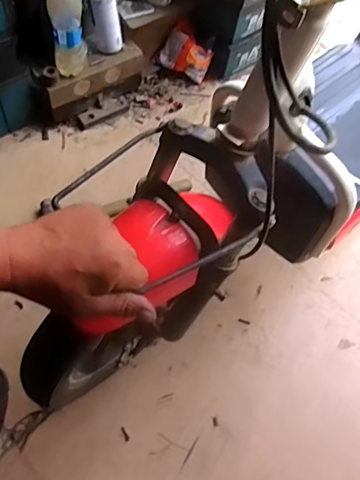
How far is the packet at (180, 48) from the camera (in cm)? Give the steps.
Opposite edges: (187, 20), (163, 68)
Actual size ≈ 13.5 cm
Size in the image = √((187 − 163)² + (68 − 20)²) = 54 px
Focal length ≈ 480 px
Depth = focal length × actual size ÷ size in the image = 480 × 13.5 ÷ 54 = 120.0 cm
